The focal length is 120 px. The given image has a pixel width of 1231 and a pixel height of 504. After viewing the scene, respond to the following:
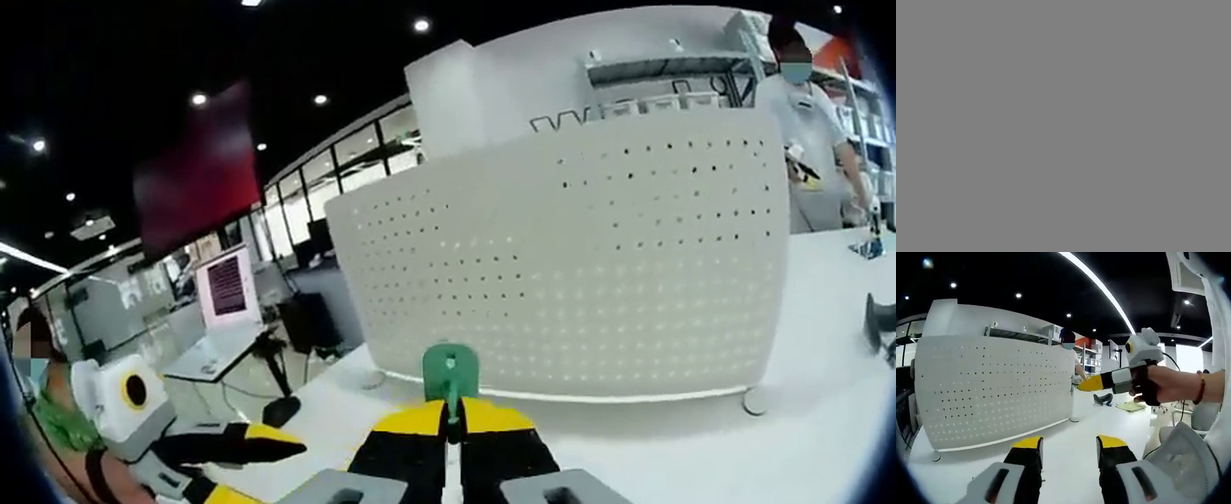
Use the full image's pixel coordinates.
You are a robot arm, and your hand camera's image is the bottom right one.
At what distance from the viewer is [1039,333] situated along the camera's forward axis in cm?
325.9

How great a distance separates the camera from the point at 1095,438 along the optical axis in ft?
1.38

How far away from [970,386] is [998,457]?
236 mm

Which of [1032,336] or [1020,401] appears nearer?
[1020,401]

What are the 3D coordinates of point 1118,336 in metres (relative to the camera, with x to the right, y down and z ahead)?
(2.553, -2.006, 4.833)

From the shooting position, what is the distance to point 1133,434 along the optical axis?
1.361 ft

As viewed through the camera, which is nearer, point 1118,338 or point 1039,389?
point 1039,389

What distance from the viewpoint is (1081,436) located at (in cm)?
43.9

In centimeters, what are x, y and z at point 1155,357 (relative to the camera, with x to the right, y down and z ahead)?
(16.8, -4.0, 16.2)

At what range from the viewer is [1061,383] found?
1.837ft

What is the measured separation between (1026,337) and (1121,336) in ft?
14.02

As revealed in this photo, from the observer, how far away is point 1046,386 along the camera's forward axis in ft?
1.62

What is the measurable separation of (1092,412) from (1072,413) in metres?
0.18

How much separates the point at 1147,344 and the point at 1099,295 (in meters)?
3.17

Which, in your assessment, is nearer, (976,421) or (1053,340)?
(976,421)

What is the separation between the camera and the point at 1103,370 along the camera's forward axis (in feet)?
16.42

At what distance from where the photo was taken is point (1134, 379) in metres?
0.17
